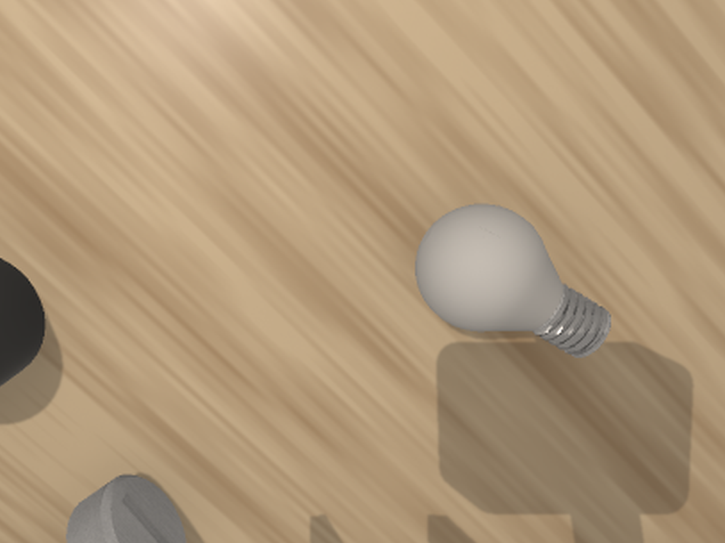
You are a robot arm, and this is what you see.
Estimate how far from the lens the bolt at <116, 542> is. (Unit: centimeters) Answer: 15.5
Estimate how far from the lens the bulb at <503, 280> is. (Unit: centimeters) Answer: 14.6
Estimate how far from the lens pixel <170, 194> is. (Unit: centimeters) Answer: 17.0
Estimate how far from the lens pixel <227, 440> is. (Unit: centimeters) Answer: 18.8
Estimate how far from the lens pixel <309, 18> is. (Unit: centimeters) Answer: 16.2
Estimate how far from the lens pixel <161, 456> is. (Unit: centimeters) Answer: 18.8
